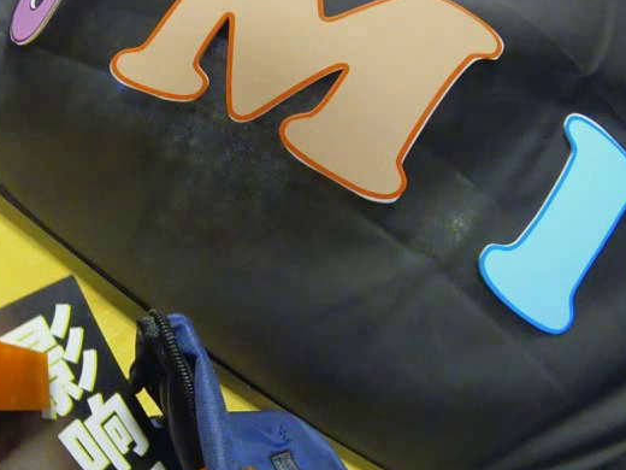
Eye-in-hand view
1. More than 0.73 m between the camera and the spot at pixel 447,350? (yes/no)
no
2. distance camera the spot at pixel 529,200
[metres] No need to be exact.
roughly 0.43 m
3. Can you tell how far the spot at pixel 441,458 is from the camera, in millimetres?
roughly 526 mm
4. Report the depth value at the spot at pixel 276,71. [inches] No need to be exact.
roughly 16 in
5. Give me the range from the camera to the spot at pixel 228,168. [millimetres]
roughly 455 mm
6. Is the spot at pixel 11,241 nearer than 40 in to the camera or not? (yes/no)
yes
